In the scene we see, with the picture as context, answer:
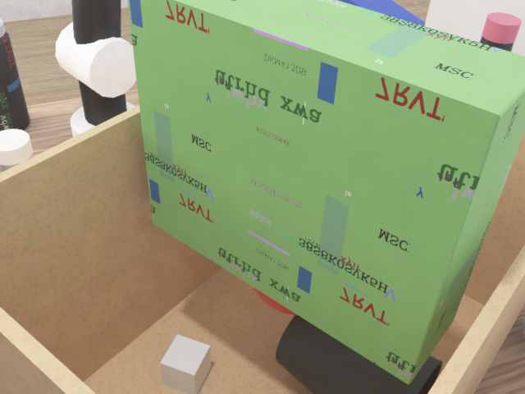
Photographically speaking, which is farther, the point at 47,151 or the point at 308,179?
the point at 47,151

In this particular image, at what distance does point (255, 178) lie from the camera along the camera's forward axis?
0.319 m

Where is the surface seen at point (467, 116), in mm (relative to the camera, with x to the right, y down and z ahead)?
(79, -31, 221)

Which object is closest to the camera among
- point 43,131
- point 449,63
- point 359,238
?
point 449,63

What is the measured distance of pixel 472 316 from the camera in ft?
1.772

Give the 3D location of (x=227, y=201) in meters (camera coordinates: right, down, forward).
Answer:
(-0.021, 0.003, 0.346)

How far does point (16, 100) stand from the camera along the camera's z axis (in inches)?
28.12

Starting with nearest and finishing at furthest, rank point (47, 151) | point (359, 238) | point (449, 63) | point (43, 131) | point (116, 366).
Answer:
point (449, 63) < point (359, 238) < point (47, 151) < point (116, 366) < point (43, 131)

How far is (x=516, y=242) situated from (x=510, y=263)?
24 millimetres

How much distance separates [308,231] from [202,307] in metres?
0.251

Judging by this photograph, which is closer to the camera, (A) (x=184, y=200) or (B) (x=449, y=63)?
(B) (x=449, y=63)

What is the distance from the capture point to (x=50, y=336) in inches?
16.19

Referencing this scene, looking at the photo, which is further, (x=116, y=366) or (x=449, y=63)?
(x=116, y=366)

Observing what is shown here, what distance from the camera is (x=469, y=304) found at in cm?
55.1

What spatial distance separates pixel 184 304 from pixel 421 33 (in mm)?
352

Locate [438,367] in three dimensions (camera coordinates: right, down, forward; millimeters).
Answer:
(133, 129, 432)

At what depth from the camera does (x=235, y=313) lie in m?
0.530

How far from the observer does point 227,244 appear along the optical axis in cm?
36.9

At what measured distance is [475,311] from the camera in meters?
0.545

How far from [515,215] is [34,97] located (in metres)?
2.246

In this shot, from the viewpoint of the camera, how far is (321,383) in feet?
1.380

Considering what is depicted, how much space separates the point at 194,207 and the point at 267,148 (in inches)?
3.63

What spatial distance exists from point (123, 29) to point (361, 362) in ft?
9.163
